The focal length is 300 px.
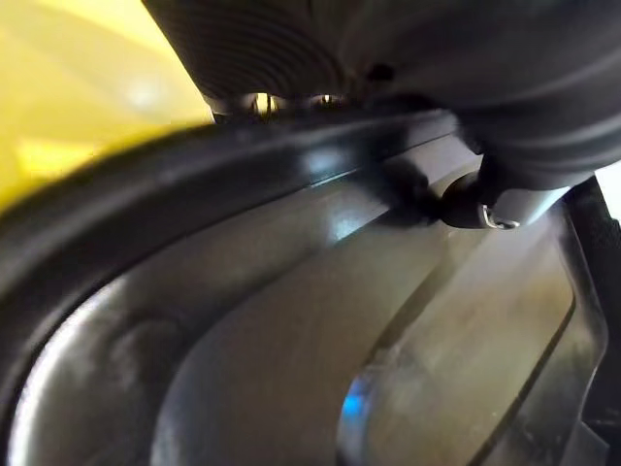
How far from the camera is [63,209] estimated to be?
6.3cm

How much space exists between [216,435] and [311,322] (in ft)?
0.14

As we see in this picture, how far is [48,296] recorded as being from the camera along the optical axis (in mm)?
62

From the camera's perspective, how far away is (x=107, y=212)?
0.215 feet

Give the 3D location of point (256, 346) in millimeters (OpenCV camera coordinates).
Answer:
(-19, 30, 96)

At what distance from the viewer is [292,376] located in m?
0.11

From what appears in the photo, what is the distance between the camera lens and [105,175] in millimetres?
67

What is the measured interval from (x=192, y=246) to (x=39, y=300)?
0.03 m

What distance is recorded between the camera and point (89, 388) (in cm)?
6.8

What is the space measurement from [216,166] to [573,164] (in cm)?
8.2

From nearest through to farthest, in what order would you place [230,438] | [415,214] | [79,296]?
[79,296] < [230,438] < [415,214]

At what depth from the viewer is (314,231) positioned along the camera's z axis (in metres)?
0.10

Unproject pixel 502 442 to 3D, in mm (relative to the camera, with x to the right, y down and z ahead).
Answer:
(110, 114, 181)

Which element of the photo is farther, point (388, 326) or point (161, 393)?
point (388, 326)

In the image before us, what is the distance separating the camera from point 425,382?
14.8 cm

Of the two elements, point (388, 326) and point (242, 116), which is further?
point (388, 326)

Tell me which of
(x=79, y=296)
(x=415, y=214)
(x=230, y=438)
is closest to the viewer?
(x=79, y=296)

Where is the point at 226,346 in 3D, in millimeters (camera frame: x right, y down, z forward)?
(-27, 28, 90)

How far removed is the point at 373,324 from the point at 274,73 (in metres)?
0.10

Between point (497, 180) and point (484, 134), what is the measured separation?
2.9 centimetres

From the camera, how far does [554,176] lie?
2.99 inches

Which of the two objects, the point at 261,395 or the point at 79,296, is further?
the point at 261,395
